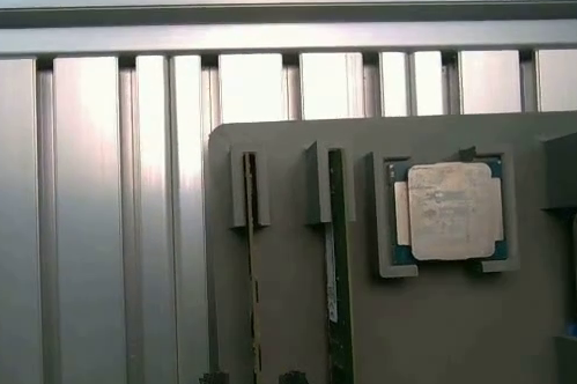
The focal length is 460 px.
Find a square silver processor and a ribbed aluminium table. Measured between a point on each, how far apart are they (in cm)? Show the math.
Square silver processor: pixel (450, 213), depth ≈ 20.2 cm
Ribbed aluminium table: pixel (28, 237), depth ≈ 21.8 cm
Gap in the image plane ≈ 19.5 cm
Depth gap = 21.8 - 20.2 = 1.6 cm
Distance = sqrt(gap in the image plane^2 + depth gap^2) = sqrt(19.5^2 + 1.6^2) = 19.6 cm
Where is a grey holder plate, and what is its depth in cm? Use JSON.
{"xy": [294, 237], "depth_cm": 21.4}
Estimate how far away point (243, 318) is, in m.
0.21
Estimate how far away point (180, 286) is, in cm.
21.9
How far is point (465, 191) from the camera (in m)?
0.20
